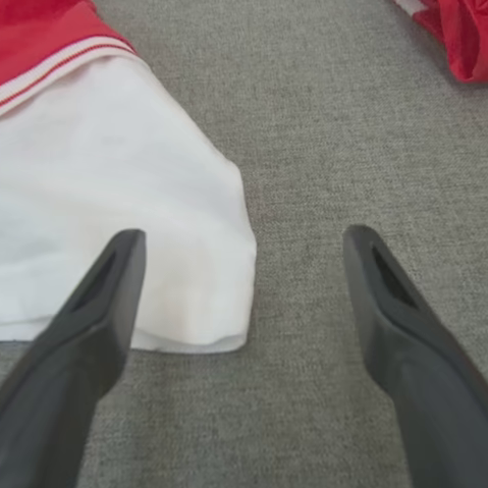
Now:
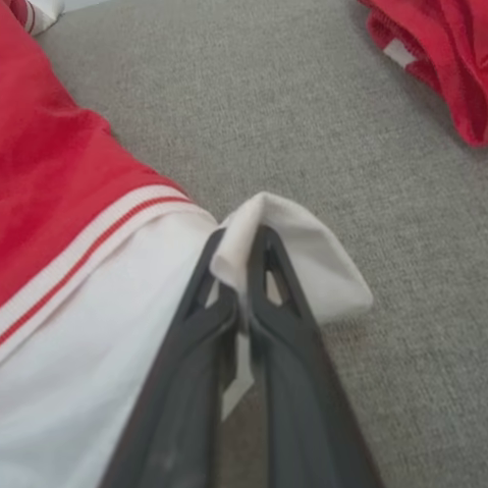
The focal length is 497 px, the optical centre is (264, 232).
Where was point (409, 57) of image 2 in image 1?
[417, 5]
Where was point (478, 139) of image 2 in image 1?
[467, 75]
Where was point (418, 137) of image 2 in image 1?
[415, 72]
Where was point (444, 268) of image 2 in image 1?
[422, 174]
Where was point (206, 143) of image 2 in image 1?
[224, 55]
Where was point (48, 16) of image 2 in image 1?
out of view
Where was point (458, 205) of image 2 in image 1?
[442, 128]
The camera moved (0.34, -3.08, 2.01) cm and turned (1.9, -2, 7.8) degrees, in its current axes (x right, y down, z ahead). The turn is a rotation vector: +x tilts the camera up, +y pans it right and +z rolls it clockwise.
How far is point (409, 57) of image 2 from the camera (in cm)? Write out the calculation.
Match in image 1: (417, 5)
Lens distortion: small
Without the rotation = (417, 5) rotated by (-1.9, 2, -7.8) degrees = (403, 3)
Disparity in y = 3 - 57 = -54 px
Pixels from centre = 3 - 232 = -229 px
Depth = (focal length * move down - pixels from centre * move ahead) / disparity = (497 * (-3.08) - (-229) * 2.01) / (-54) = (-1530.76 - (-460.29)) / (-54) = -1070.47 / (-54) = 19.8 cm
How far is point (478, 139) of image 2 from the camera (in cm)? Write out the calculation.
Match in image 1: (467, 75)
Lens distortion: small
Without the rotation = (467, 75) rotated by (-1.9, 2, -7.8) degrees = (463, 64)
Disparity in y = 64 - 139 = -75 px
Pixels from centre = 64 - 232 = -168 px
Depth = (focal length * move down - pixels from centre * move ahead) / disparity = (497 * (-3.08) - (-168) * 2.01) / (-75) = (-1530.76 - (-337.68)) / (-75) = -1193.08 / (-75) = 15.9 cm
